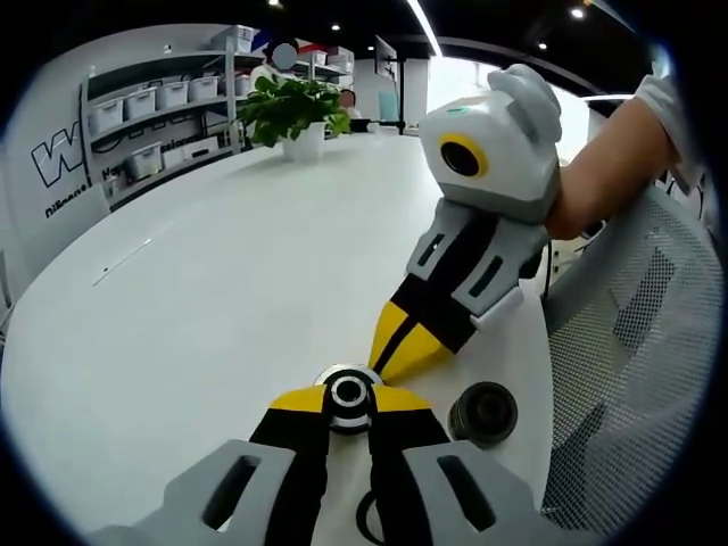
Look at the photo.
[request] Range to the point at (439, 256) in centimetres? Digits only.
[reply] 14.4
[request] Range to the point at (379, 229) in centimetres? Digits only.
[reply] 30.9
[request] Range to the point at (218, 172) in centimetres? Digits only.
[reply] 68.5
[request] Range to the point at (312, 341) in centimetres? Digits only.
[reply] 17.0
